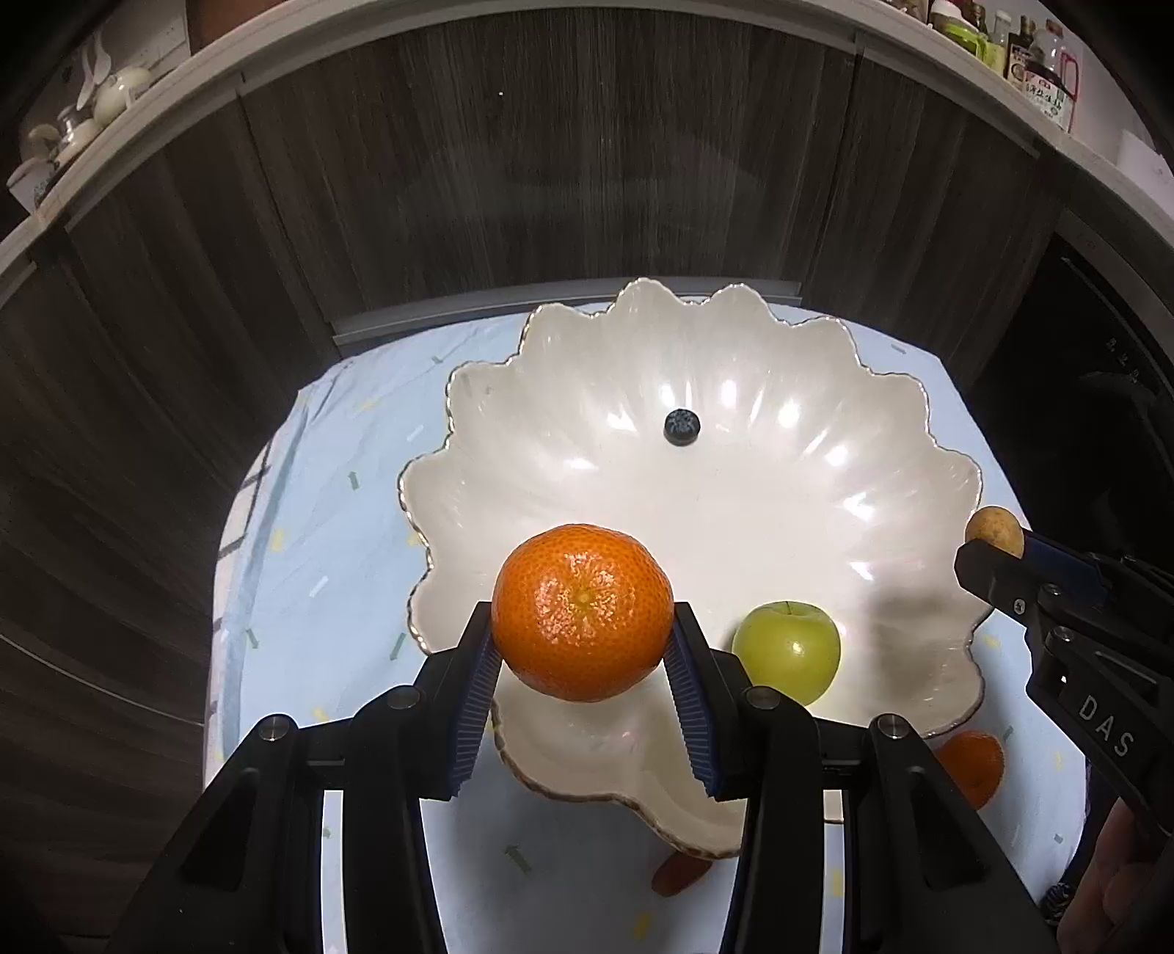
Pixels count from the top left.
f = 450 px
In a depth visualization where nearer surfaces are drawn brighter, which would appear brighter, the green grape at column 789, row 643 or the mandarin at column 580, row 624?
(a) the mandarin
(b) the green grape

a

Which of the mandarin at column 580, row 624 or the green grape at column 789, row 643 could the wrist camera touch with a shorter straight move?
(a) the green grape
(b) the mandarin

b

Suppose another picture is butted against this photo's right edge. Is the bowl at column 817, row 488 nearer that shared border than the opposite edge?
(a) yes
(b) no

a

If a scanner swept across the photo starting from its left edge, which would it reach first, the mandarin at column 580, row 624 or the green grape at column 789, row 643?
(a) the green grape
(b) the mandarin

b

